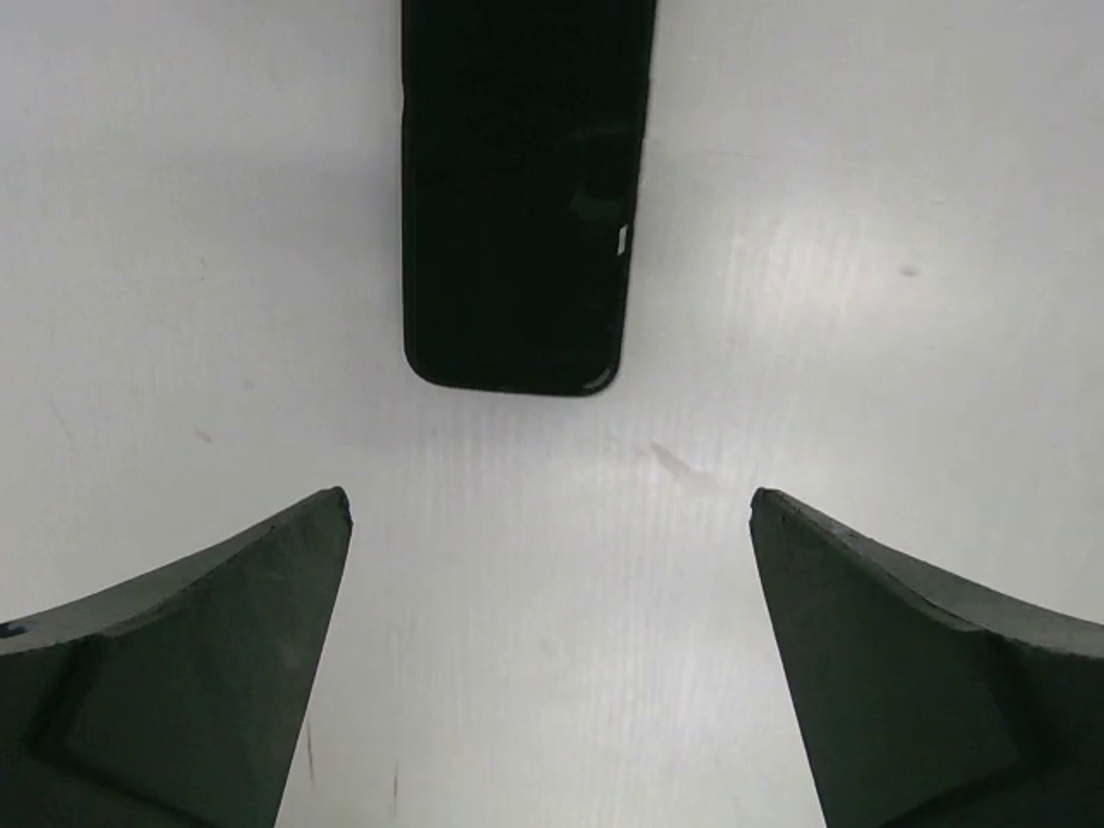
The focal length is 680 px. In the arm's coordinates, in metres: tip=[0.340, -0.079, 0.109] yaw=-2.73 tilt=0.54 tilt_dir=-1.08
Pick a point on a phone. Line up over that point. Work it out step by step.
Phone: at (523, 94)
Going straight down, the gripper lands at: (563, 386)
Gap right in the image ≈ -0.012 m
Gap up in the image ≈ 0.092 m
Image right, in the arm's axes = (cos(yaw), sin(yaw)) = (cos(-2.73), sin(-2.73)) = (-0.916, -0.400)
Image up, in the arm's axes = (-sin(yaw), cos(yaw)) = (0.400, -0.916)
Move = gap right × image right + gap up × image up = -0.012 × (-0.916, -0.400) + 0.092 × (0.400, -0.916) = (0.048, -0.079) m
New position = tip + move = (0.340, -0.079) + (0.048, -0.079) = (0.388, -0.158) m
Distance to move = √(0.048² + (-0.079)²) = 0.092 m
Lined up before the move (within 0.02 m)? 0.092 ≥ 0.02, so no
